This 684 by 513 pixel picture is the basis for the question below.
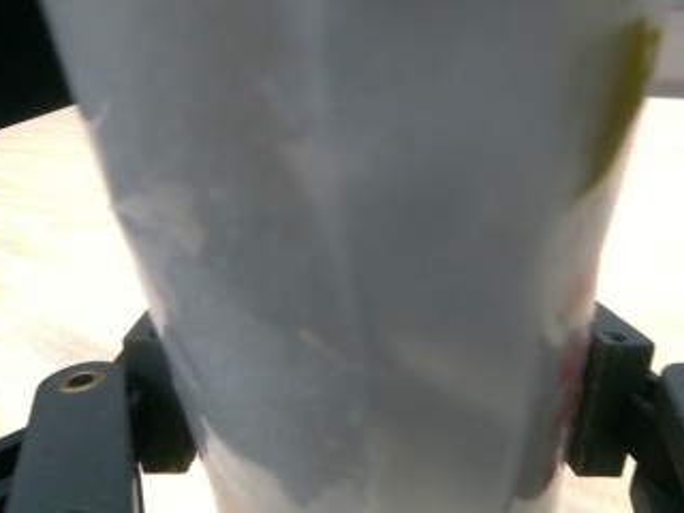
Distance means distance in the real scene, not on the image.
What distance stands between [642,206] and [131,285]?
272 millimetres

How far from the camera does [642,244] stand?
0.228 meters

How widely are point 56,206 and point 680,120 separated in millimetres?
456

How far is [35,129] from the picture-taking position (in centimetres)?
46.8

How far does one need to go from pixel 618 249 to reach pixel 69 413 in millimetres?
237

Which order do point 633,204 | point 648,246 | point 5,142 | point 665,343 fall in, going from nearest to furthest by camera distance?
point 665,343
point 648,246
point 633,204
point 5,142

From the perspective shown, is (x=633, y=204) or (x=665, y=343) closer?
(x=665, y=343)

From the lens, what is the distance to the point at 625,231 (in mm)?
238

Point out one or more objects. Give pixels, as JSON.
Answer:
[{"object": "pouch", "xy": [349, 246]}]

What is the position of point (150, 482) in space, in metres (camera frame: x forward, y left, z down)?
(0.139, 0.059, 0.069)

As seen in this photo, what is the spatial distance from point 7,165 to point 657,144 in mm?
507

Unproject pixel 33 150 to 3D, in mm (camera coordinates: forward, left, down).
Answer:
(413, 286, -98)

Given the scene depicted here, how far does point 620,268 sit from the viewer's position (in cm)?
21.4

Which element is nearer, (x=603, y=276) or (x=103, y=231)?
(x=603, y=276)

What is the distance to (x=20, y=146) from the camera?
16.84 inches

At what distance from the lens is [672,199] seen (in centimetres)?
26.0

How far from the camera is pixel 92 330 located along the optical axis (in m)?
0.202

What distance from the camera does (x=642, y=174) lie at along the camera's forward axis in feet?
0.942
